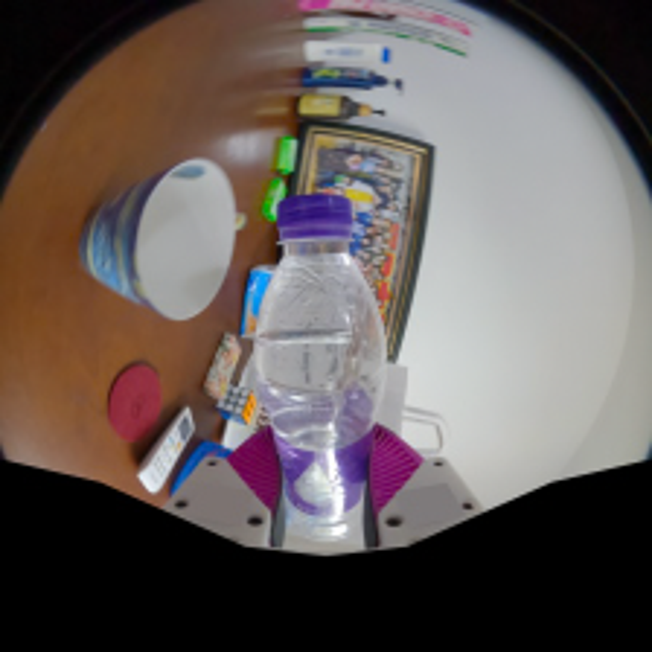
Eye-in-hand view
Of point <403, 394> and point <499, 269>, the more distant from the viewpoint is point <499, 269>.
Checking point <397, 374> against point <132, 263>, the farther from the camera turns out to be point <397, 374>.
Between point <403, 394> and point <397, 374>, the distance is 0.05 m.
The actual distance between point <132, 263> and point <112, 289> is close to 0.13 m.
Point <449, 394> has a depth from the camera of 0.75 m.
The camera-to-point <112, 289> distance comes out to 0.16 m.
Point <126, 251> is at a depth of 0.08 m.
